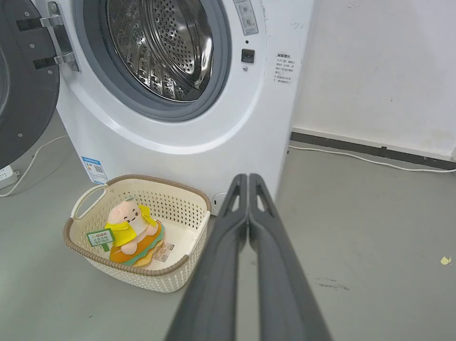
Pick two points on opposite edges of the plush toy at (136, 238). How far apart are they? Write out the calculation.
True size ≈ 13.6 cm
Edge pixels: (107, 219), (154, 249)
Size in the image = √((154 − 107)² + (249 − 219)²) = 56 px
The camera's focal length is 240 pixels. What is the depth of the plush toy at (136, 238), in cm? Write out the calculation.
Depth = focal length × true size / size in the image = 240 × 13.6 / 56 = 58.3 cm
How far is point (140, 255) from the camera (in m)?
0.56
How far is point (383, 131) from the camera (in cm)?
94.1
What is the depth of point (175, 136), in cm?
57.0
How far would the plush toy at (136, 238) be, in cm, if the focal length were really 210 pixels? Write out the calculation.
Depth = focal length × true size / size in the image = 210 × 13.6 / 56 = 51.0 cm
